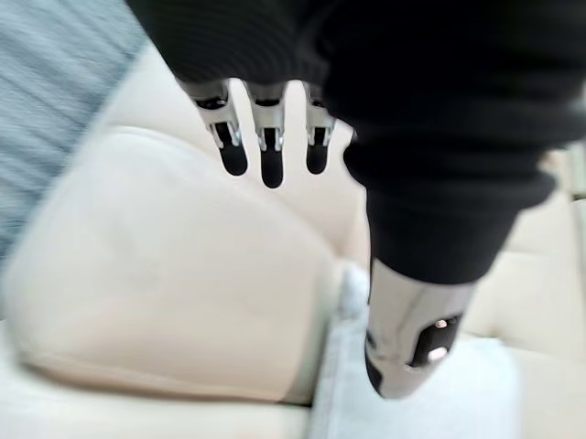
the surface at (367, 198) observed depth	7.0 cm.
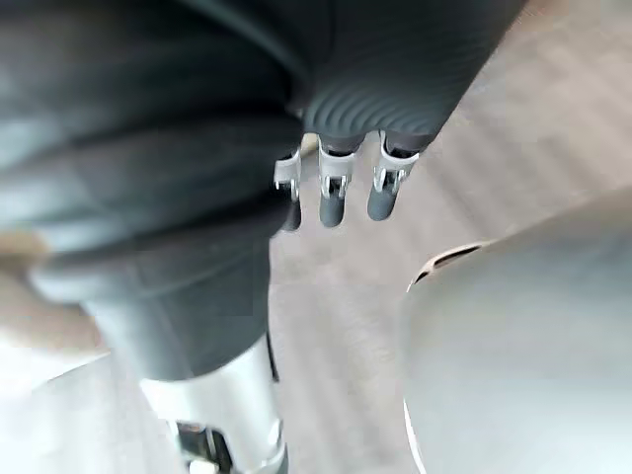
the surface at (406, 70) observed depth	5.3 cm.
